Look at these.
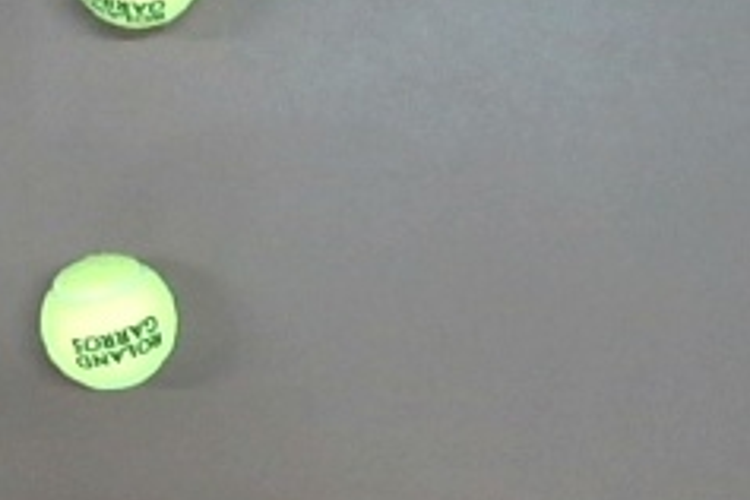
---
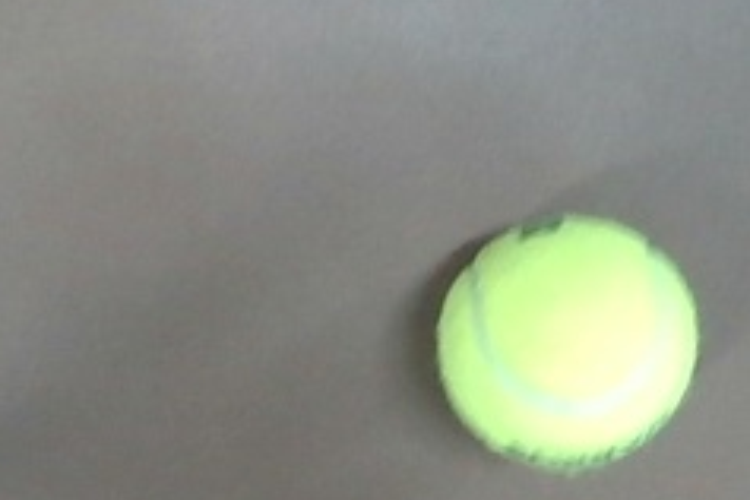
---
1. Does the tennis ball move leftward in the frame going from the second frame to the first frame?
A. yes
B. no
A. yes
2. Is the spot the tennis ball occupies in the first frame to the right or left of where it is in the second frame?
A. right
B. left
B. left
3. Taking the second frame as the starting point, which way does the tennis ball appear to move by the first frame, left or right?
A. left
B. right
A. left
